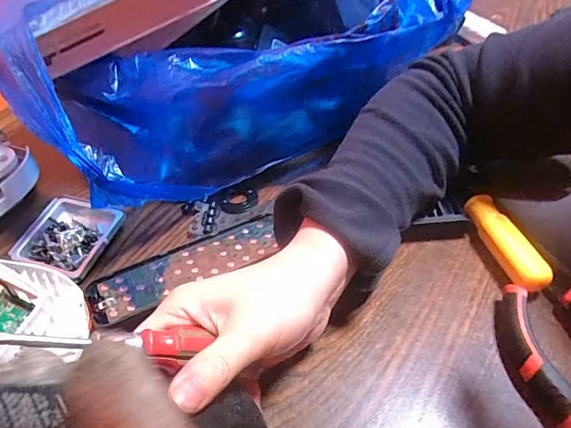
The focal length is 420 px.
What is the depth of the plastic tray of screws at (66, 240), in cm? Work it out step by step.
Opposite edges: (10, 257), (123, 213)
Actual span ~ 9.7 cm
Apparent span = sqrt((123 - 10)**2 + (257 - 213)**2) = 121 px
Depth = focal length * actual span / apparent span = 420 * 9.7 / 121 = 33.7 cm
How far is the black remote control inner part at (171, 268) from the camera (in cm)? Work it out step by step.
Opposite edges: (91, 313), (273, 237)
Actual span ~ 14.0 cm
Apparent span = sqrt((273 - 91)**2 + (313 - 237)**2) = 197 px
Depth = focal length * actual span / apparent span = 420 * 14.0 / 197 = 29.8 cm
